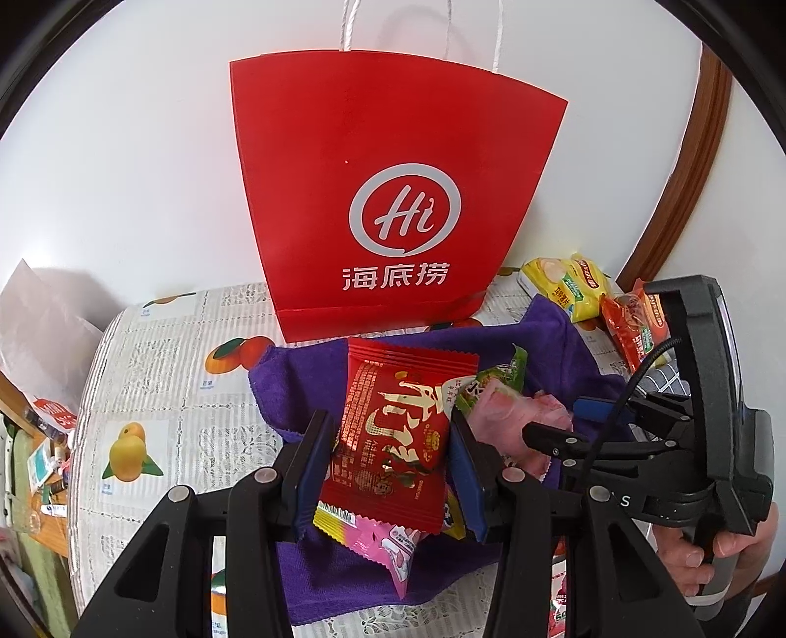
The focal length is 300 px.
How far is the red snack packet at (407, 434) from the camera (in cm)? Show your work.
Real size ≈ 4.1 cm
Edge pixels: (341, 423), (446, 442)
Apparent size = √((446 − 341)² + (442 − 423)²) = 107 px
Depth = focal length × real size / apparent size = 300 × 4.1 / 107 = 11.5 cm
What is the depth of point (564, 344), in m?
0.305
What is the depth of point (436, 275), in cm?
26.9
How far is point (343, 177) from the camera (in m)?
0.173
